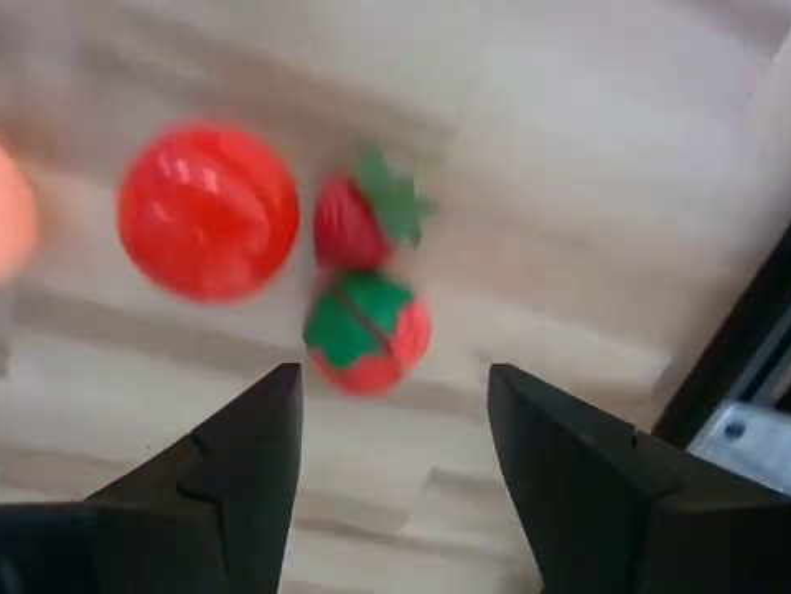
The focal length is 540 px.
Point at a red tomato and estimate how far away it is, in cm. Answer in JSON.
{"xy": [208, 200], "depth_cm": 15.1}
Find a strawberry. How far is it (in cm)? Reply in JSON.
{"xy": [373, 208], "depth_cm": 16.9}
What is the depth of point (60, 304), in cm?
19.9
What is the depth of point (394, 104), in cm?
18.2
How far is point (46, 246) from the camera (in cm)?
19.0
